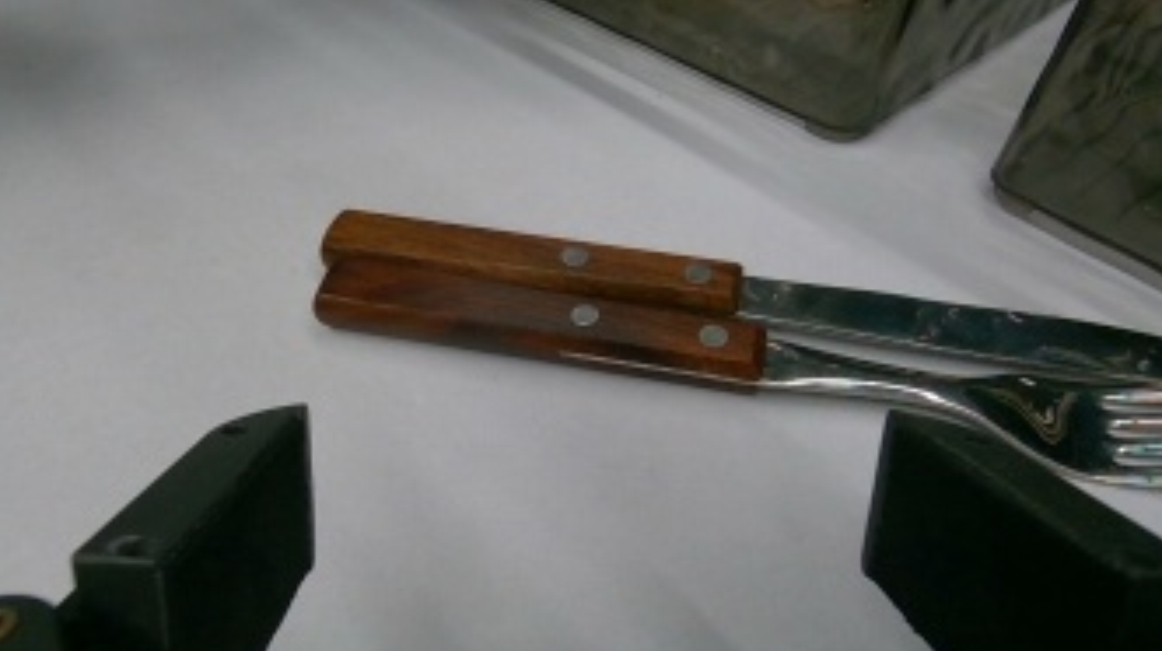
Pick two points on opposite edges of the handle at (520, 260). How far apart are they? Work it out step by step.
True size: about 9.4 cm
Edge pixels: (327, 235), (737, 288)
Size in pixels = sqrt((737 - 327)^2 + (288 - 235)^2) = 413 px
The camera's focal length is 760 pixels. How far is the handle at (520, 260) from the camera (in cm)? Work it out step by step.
Depth = focal length * true size / size in pixels = 760 * 9.4 / 413 = 17.3 cm
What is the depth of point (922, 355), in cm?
15.6
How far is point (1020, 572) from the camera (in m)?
0.070
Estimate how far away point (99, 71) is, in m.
0.263
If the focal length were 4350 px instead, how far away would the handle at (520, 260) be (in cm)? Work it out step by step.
Depth = focal length * true size / size in pixels = 4350 * 9.4 / 413 = 99.0 cm
